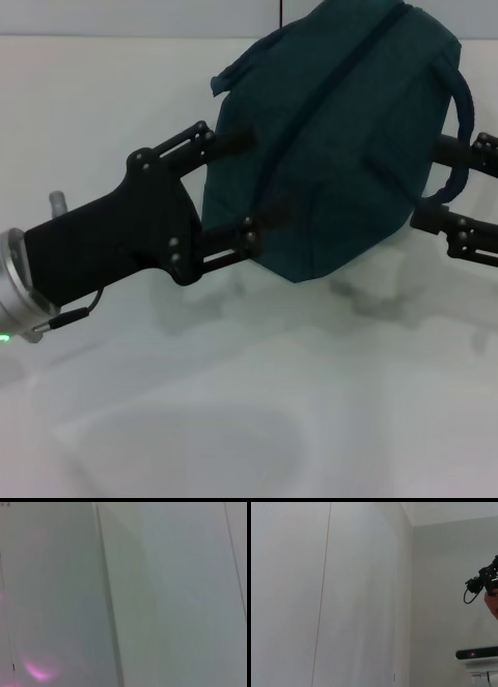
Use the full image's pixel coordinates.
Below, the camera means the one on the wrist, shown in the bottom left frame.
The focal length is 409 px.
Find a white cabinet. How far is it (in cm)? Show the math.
Location: (45, 635)
Endpoints: (10, 636), (112, 623)
Size in pixels = √((112 − 10)² + (636 − 623)²) = 103 px
True size ≈ 34.1 cm
Depth = focal length × true size ÷ size in pixels = 409 × 34.1 ÷ 103 = 135.4 cm
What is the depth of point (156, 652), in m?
1.119
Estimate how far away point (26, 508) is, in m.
1.433
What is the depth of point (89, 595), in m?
1.432
